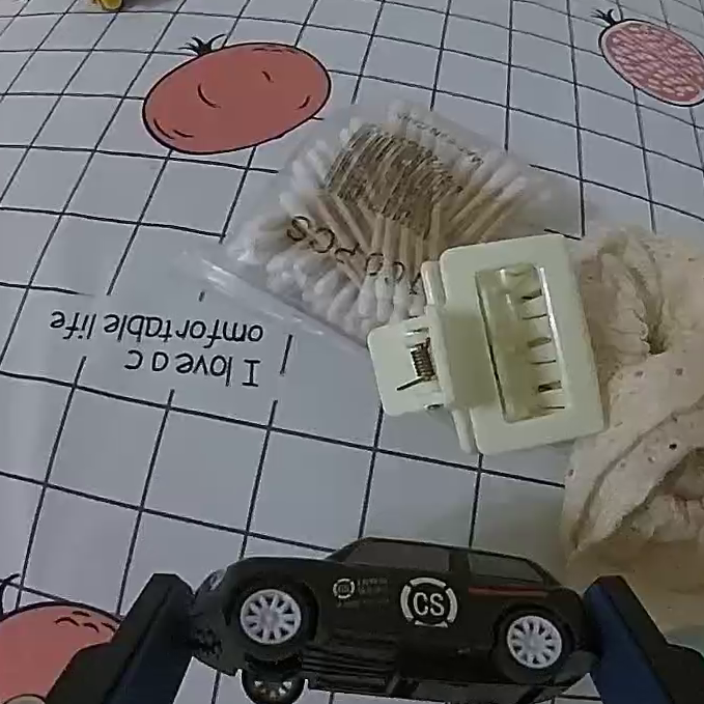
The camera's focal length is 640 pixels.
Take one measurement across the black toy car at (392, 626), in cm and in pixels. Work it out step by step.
Actual size ≈ 2.8 cm
Opposite edges: (385, 697), (402, 540)
Size in pixels = sqrt((402 - 385)^2 + (697 - 540)^2) = 158 px
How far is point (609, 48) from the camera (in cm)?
24.9
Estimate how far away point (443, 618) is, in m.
0.10
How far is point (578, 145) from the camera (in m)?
0.22
